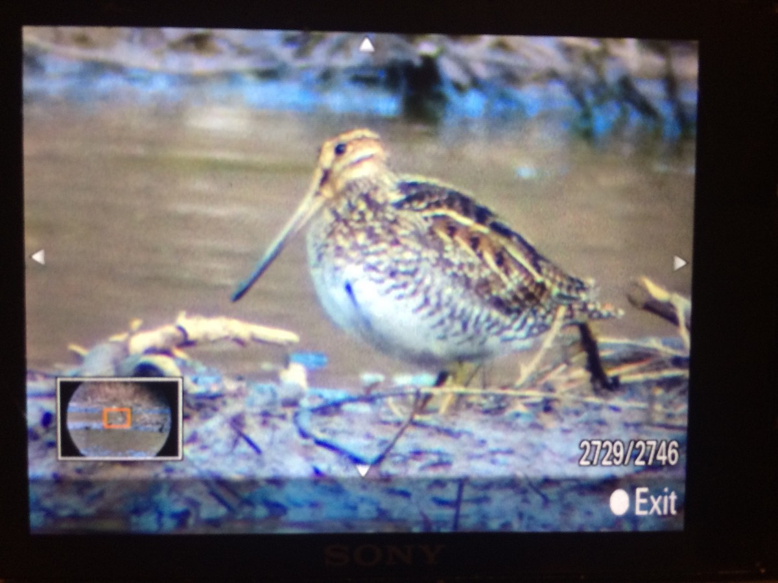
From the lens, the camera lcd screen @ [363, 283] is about 4 inches away.
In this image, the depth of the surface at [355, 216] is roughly 4 inches.
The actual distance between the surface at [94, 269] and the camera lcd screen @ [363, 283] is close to 1 inch.
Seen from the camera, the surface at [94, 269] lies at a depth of 4 inches.
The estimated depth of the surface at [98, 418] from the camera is 4 inches.
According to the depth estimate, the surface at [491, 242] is 4 inches from the camera.
